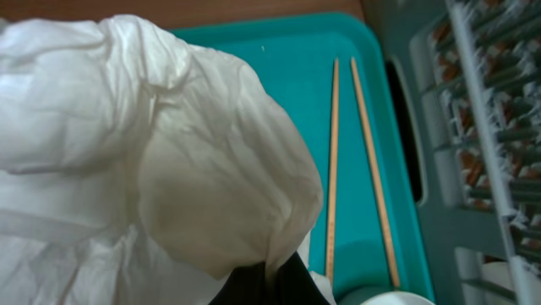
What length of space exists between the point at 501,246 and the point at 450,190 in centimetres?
5.5

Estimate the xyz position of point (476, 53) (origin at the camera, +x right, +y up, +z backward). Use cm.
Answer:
(15.4, 7.4, -20.4)

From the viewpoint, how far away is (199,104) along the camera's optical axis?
0.588ft

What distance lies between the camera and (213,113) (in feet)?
0.58

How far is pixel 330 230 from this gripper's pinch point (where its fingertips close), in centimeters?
19.6

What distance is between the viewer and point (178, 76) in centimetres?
18.2

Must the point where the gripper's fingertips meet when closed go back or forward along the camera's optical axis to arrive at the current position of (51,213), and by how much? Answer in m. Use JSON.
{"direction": "forward", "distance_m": 0.086}

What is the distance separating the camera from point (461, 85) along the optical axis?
215mm

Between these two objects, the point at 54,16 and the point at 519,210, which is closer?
the point at 519,210

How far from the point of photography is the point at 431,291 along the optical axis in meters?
0.28

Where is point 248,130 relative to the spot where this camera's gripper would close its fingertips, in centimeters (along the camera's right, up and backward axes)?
(-1.3, 4.8, -7.2)

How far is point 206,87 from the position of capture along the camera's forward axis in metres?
0.18

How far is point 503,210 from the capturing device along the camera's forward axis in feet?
0.65

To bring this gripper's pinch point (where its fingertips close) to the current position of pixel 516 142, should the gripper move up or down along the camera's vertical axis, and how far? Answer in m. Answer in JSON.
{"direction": "up", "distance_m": 0.041}

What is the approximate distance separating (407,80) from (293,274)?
25.4 cm

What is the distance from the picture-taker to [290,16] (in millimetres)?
282

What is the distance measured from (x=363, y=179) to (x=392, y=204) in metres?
0.04

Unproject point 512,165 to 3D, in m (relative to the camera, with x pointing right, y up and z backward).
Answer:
(0.171, -0.009, -0.192)

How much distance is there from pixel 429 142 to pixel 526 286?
0.12 m

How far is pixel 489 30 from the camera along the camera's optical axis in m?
0.20

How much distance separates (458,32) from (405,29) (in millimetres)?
56

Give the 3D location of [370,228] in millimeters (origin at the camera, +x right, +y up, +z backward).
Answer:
(104, -78, -286)

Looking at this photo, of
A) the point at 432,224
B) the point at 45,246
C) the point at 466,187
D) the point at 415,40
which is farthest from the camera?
the point at 432,224

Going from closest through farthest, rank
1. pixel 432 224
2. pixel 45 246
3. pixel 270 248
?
1. pixel 270 248
2. pixel 45 246
3. pixel 432 224

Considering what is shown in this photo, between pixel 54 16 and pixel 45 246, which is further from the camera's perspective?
pixel 54 16

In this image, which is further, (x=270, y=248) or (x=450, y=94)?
(x=450, y=94)

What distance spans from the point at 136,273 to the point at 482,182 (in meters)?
0.26
